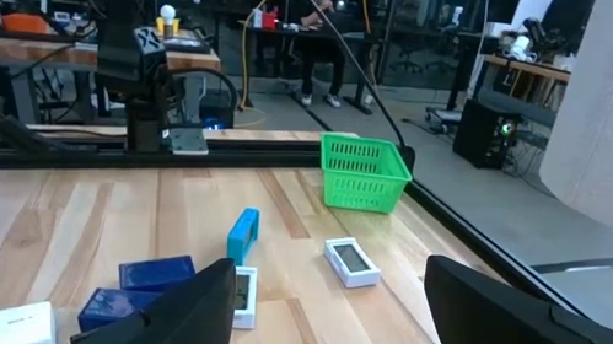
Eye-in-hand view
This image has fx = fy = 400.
With y measured upward from the image's bottom edge, which of the blue charger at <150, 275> or the white block at <11, 332> comes first when sorting by y ascending?
[A] the white block
[B] the blue charger
Answer: A
If a waterline drawn on the image rose steadily from its bottom edge, which of the blue charger or the white block at <11, 332> would it reach first?
[A] the blue charger
[B] the white block
Answer: B
If the camera pans left, does the white block at <11, 332> leave the frame earlier or later than whatever is at the centre right now?
[A] earlier
[B] later
Answer: B
If the white block at <11, 332> were turned to face toward the blue charger, which way would it face in the image, right or left?
[A] left
[B] right
Answer: B
